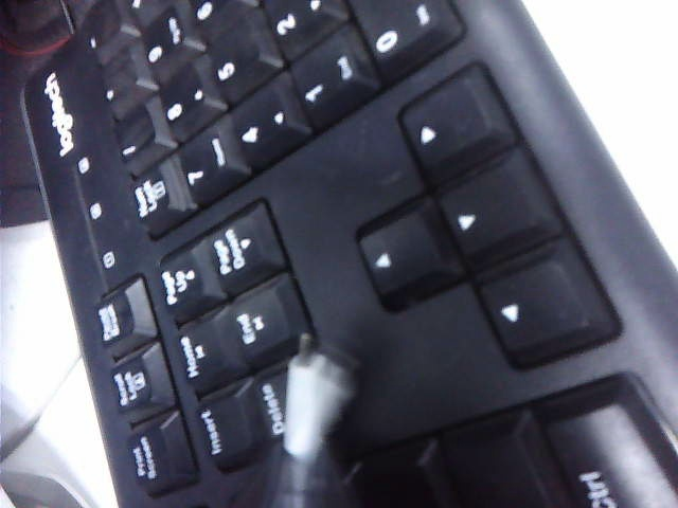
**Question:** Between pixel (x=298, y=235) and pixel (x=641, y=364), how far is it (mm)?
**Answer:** approx. 68 mm

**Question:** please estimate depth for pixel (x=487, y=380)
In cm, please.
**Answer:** approx. 8.5 cm

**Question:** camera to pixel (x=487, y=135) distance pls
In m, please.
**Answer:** approx. 0.087 m

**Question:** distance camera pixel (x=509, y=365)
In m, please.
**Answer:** approx. 0.083 m

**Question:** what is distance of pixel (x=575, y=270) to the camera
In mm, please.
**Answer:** approx. 81 mm

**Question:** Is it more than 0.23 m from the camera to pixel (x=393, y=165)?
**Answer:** no

